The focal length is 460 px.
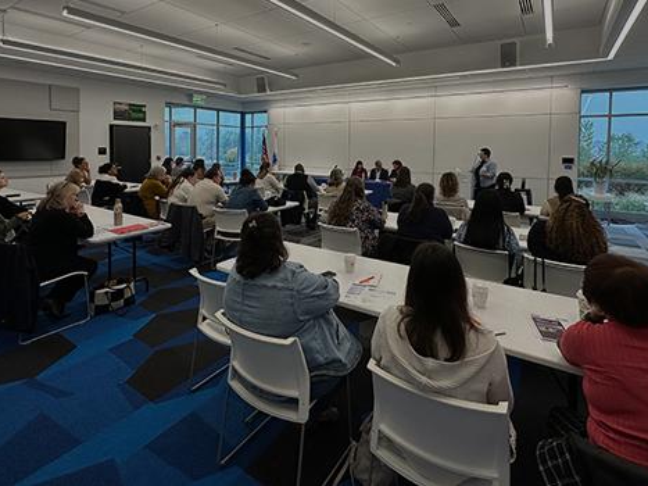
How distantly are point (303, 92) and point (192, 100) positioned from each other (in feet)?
11.5

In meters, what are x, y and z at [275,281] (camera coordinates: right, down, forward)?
(-0.21, 0.17, 2.03)

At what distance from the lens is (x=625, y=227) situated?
30.4ft

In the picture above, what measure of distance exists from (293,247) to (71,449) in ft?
6.26

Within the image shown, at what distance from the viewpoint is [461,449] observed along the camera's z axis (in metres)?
1.42

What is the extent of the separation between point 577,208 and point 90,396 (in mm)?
3251

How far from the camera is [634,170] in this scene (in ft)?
31.2

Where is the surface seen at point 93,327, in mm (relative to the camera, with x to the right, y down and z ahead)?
(-1917, 700, 3877)

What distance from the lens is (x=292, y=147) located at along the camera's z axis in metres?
14.4

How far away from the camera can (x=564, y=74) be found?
9474 mm

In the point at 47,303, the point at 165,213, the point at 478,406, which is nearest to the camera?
the point at 478,406

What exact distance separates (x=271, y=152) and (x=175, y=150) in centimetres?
292

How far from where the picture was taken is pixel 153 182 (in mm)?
6732

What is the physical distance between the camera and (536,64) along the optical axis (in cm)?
871

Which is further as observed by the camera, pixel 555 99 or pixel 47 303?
pixel 555 99

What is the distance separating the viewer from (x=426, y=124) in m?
11.5

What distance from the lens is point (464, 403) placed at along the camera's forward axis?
1.32m

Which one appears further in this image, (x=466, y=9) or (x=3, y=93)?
(x=3, y=93)

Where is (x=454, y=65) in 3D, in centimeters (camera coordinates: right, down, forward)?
(283, -383, 983)

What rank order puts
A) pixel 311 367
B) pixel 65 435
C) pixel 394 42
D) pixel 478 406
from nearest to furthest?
1. pixel 478 406
2. pixel 311 367
3. pixel 65 435
4. pixel 394 42

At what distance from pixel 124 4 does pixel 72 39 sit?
291 centimetres

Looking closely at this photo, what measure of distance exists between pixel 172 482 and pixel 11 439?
0.99 metres

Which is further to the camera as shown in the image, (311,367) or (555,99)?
(555,99)
